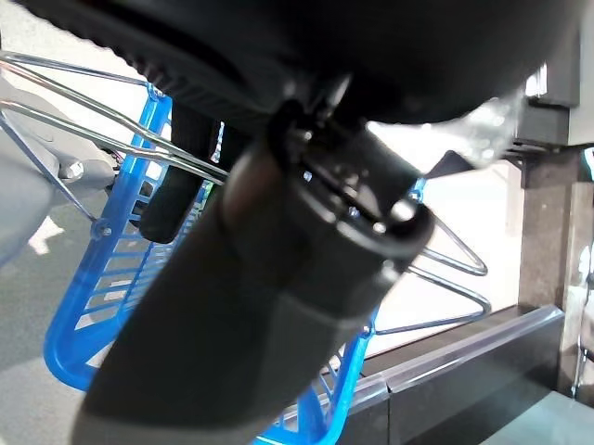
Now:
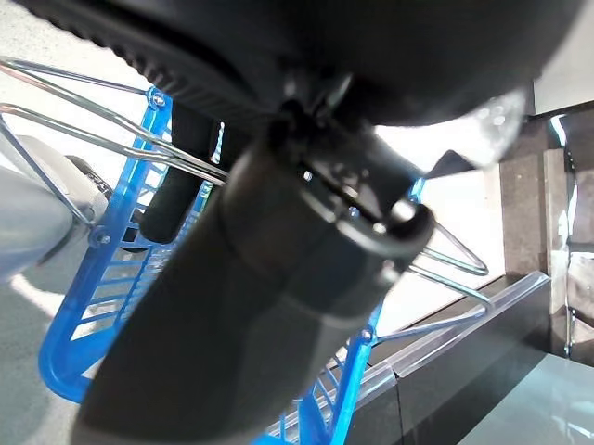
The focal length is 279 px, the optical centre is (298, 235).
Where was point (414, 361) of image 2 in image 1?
[409, 378]
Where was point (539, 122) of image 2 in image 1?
[571, 153]
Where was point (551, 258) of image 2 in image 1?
[568, 293]
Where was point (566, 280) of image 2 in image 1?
[581, 318]
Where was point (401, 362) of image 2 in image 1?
[395, 378]
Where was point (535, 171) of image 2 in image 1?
[561, 202]
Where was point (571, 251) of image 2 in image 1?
[590, 289]
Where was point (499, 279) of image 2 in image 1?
[510, 308]
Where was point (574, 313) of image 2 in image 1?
[586, 354]
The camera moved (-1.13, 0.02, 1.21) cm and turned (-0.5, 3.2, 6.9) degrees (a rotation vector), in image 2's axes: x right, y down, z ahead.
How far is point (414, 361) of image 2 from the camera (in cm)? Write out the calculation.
In image 1: (409, 378)
Lens distortion: small
With the camera's turn undone = (409, 378) rotated by (0.5, -3.2, -6.9) degrees = (407, 359)
Disparity in x = 407 − 414 = -7 px, too small to triangulate
Depth ≈ 66.8 cm
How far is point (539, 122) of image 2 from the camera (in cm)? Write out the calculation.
In image 1: (571, 153)
Lens distortion: small
With the camera's turn undone = (571, 153) rotated by (0.5, -3.2, -6.9) degrees = (532, 125)
Disparity in x = 532 − 539 = -7 px, too small to triangulate
Depth ≈ 97.1 cm
